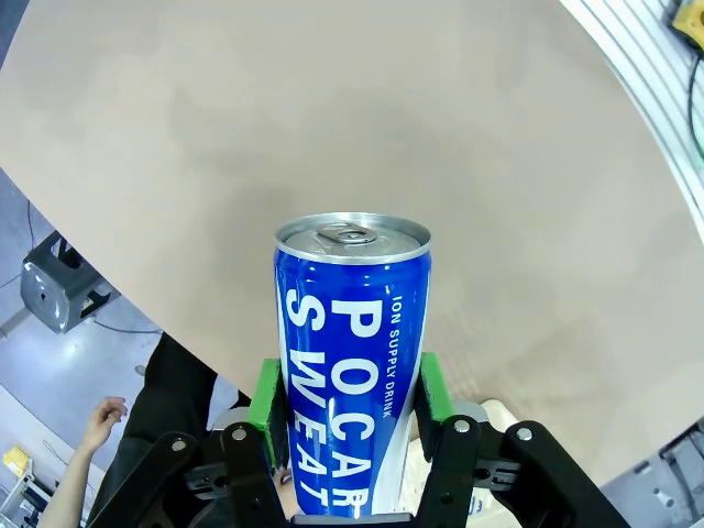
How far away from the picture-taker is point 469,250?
15.68 inches

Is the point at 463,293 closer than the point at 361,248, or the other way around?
the point at 361,248

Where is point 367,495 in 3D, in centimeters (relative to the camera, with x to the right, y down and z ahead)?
(0.6, 8.4, 13.4)

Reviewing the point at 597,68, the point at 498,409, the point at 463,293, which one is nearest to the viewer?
the point at 597,68

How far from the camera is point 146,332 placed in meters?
1.641

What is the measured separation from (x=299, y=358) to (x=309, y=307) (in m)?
0.019

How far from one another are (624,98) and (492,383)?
36.8 cm

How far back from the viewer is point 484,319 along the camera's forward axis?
433mm

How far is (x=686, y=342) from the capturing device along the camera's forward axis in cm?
41.5

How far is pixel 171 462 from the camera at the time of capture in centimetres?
8.9

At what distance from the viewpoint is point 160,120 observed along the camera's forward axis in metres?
0.373

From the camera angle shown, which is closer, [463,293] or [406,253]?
[406,253]

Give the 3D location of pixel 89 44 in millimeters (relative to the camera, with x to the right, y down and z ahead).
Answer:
(-305, -263, 340)

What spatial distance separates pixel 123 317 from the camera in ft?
5.326

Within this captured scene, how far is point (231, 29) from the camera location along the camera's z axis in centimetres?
32.8

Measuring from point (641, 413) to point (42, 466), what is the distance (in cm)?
405.2

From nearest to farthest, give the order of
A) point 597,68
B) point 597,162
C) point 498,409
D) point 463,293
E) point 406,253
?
1. point 406,253
2. point 597,68
3. point 597,162
4. point 463,293
5. point 498,409

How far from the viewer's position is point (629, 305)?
403mm

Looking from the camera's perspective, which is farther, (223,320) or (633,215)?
(223,320)

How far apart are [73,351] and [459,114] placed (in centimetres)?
224.7

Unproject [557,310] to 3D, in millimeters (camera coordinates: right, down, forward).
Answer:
(237, 47, 418)

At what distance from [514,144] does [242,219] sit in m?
0.285

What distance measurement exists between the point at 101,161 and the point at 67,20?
7.61 inches
